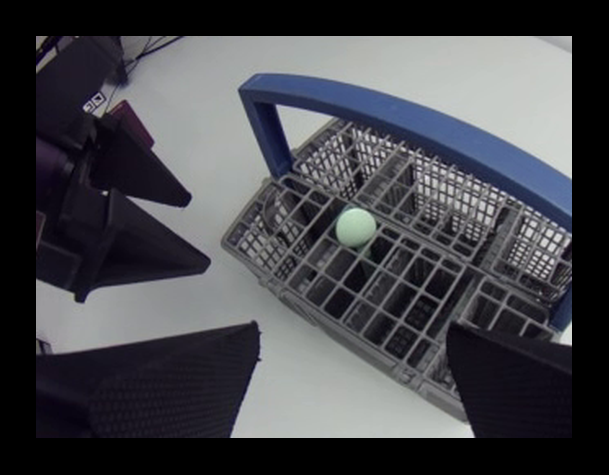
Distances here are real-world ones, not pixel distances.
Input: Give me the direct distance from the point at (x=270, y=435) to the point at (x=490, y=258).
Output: Roughly 23.7 centimeters.
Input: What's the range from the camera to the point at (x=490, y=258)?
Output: Roughly 19.9 centimeters.
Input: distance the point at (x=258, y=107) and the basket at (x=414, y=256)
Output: Roughly 13.0 centimeters.
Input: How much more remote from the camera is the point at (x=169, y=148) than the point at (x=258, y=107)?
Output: Roughly 33.3 centimeters.
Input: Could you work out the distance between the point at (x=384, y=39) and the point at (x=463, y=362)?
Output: Roughly 58.9 centimeters.
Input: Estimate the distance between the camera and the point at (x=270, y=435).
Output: Roughly 29.6 centimeters.
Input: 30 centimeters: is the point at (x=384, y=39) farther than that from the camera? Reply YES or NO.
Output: YES.
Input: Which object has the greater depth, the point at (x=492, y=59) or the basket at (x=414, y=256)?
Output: The point at (x=492, y=59).
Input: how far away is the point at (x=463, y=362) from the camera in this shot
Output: Roughly 9.0 centimeters.
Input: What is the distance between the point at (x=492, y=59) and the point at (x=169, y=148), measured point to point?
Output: Roughly 51.4 centimeters.
